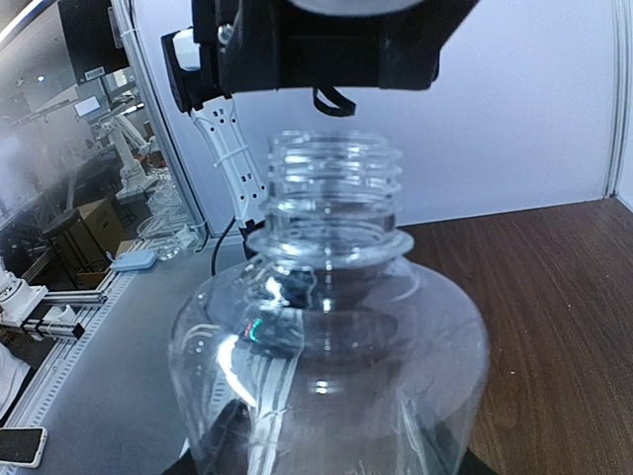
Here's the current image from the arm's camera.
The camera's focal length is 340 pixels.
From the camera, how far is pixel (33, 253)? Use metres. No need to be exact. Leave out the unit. 2.28
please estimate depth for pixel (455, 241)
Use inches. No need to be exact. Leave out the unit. 23
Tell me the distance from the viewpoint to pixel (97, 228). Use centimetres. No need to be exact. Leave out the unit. 228
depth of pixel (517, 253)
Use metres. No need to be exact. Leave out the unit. 0.52
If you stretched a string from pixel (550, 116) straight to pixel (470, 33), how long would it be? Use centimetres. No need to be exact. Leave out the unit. 24
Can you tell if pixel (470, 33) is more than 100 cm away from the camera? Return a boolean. false
